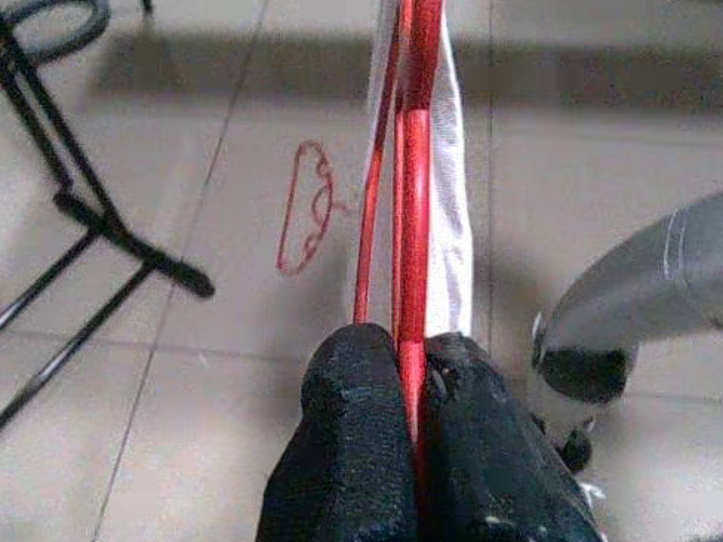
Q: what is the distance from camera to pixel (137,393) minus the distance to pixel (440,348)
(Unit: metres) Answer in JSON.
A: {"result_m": 0.877}
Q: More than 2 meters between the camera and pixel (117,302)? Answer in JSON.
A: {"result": false}
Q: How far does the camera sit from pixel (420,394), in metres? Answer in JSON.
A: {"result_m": 0.077}
